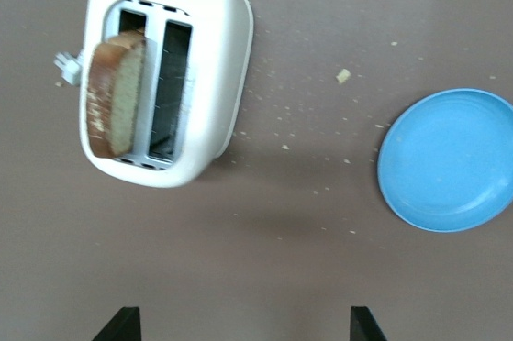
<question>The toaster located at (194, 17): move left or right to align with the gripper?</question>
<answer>right</answer>
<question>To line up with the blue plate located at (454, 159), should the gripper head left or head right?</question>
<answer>right</answer>
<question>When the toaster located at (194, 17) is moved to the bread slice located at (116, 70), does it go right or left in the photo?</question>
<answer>left</answer>
